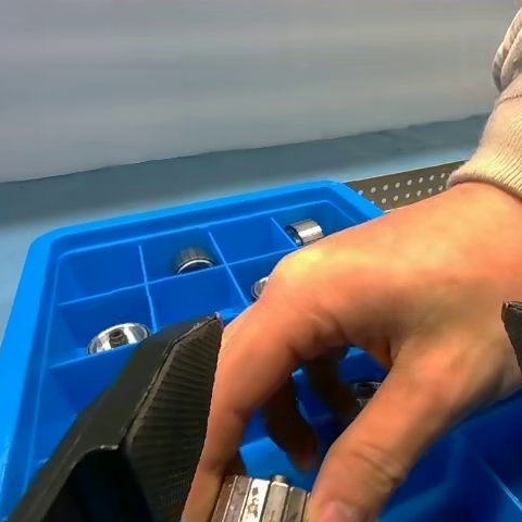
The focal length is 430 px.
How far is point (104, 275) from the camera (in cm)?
29.9
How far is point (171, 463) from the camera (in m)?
0.07
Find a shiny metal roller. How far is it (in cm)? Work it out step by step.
Pixel: (249, 499)
Edge pixels: (218, 498), (307, 498)
Size in the image = 307 - 218 = 89 px
Real size ≈ 2.5 cm
Distance from the camera = focal length * real size / size in the image = 430 * 2.5 / 89 = 12.1 cm
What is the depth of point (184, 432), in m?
0.08
